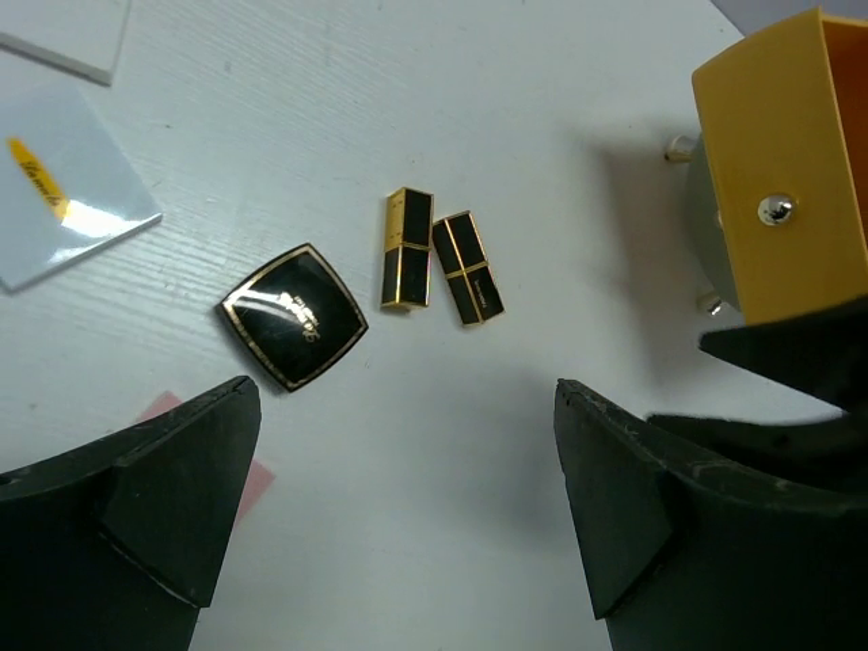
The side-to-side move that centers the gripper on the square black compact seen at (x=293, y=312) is 66 mm left.
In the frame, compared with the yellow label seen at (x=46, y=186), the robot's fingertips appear lower.
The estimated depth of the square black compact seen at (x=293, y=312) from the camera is 290 mm.
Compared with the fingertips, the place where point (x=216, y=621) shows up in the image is lower.
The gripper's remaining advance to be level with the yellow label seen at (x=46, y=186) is 124 mm.
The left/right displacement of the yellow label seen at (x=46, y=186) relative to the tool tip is 171 mm left.
